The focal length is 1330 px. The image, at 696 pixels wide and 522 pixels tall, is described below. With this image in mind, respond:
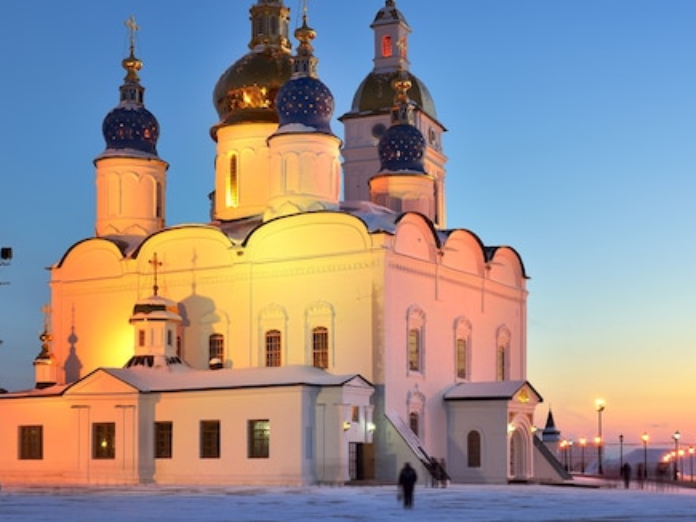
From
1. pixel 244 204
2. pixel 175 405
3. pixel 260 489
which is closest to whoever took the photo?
pixel 260 489

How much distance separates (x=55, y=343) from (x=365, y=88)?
71.5 ft

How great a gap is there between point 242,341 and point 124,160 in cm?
998

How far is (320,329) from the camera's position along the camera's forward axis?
4561 cm

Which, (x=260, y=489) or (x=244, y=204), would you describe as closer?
(x=260, y=489)

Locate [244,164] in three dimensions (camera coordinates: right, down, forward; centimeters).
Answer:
(-405, -377, 5213)

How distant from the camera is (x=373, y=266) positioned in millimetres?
44469

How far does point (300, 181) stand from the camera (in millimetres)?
47952

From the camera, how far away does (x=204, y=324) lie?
48.3 metres

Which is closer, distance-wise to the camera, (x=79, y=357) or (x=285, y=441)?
(x=285, y=441)

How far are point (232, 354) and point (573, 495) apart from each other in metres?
15.5

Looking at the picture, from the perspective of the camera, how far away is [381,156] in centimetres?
5230

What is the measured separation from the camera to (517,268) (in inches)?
2110

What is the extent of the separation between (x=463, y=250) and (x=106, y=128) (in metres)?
15.2

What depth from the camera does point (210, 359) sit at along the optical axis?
47.8 meters

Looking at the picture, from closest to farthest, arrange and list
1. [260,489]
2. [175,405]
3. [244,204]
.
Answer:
[260,489] < [175,405] < [244,204]

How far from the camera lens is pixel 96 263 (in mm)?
51229

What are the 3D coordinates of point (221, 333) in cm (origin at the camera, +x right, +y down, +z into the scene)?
(-451, 260, 4784)

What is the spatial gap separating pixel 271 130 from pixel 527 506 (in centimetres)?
2582

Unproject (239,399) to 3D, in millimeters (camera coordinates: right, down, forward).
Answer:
(-3456, 4400, 42622)

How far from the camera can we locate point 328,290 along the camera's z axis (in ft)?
149

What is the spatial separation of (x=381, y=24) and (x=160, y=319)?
81.1 ft

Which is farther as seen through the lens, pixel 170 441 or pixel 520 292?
pixel 520 292
